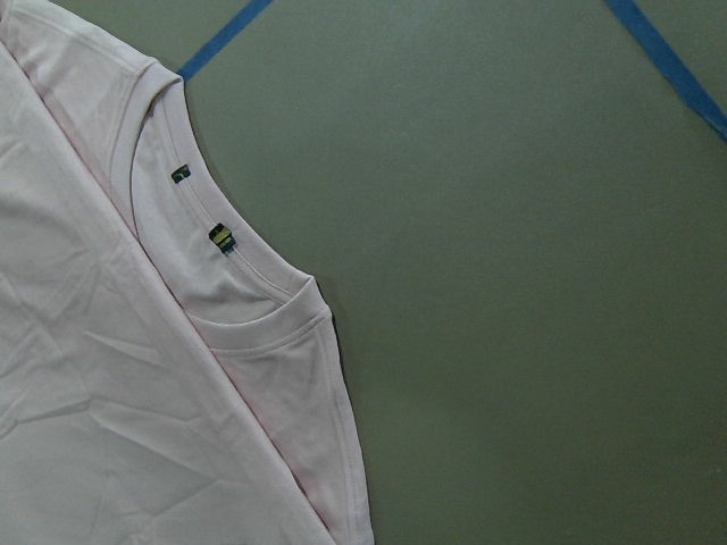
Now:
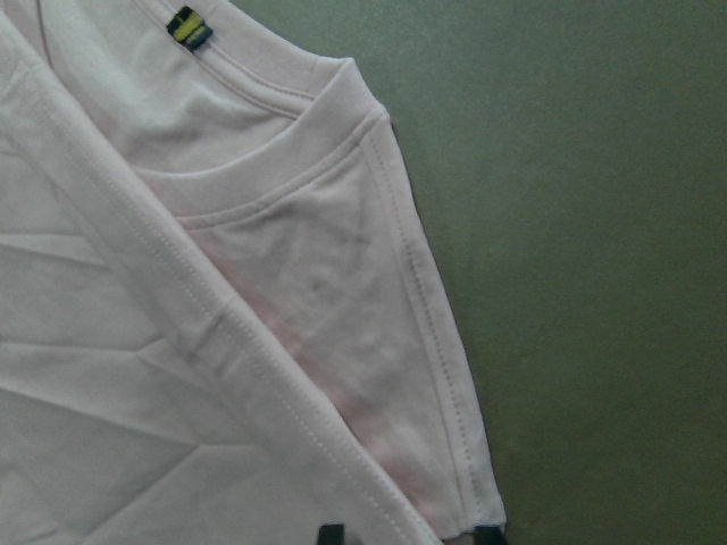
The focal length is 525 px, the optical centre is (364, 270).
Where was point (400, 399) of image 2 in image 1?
[324, 473]
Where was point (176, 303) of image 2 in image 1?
[208, 399]
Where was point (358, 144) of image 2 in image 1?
[312, 328]
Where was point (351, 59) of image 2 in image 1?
[313, 277]
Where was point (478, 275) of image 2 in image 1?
[371, 413]
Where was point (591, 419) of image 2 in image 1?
[420, 500]
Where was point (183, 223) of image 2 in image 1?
[213, 353]
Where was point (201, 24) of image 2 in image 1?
[229, 235]
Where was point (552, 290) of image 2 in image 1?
[408, 428]
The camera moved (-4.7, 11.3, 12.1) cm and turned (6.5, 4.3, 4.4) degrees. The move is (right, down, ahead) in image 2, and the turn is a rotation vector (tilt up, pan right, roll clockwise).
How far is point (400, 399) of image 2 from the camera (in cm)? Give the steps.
Match in image 1: (324, 473)
Lens distortion: small
Without the rotation = (324, 473) rotated by (-6.5, -4.3, -4.4) degrees = (300, 551)
Shift in y = 551 - 399 = 152 px
Pixels from centre = 551 - 270 = 281 px
Depth = (focal length * move down - pixels from centre * move ahead) / shift = (525 * 11.3 - 281 * 12.1) / 152 = (5932.5 - 3400.1) / 152 = 2532.4 / 152 = 16.7 cm
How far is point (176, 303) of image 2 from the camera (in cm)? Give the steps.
Match in image 1: (208, 399)
Lens distortion: small
Without the rotation = (208, 399) rotated by (-6.5, -4.3, -4.4) degrees = (171, 483)
Shift in y = 483 - 303 = 180 px
Pixels from centre = 483 - 270 = 213 px
Depth = (focal length * move down - pixels from centre * move ahead) / shift = (525 * 11.3 - 213 * 12.1) / 180 = (5932.5 - 2577.3) / 180 = 3355.2 / 180 = 18.6 cm
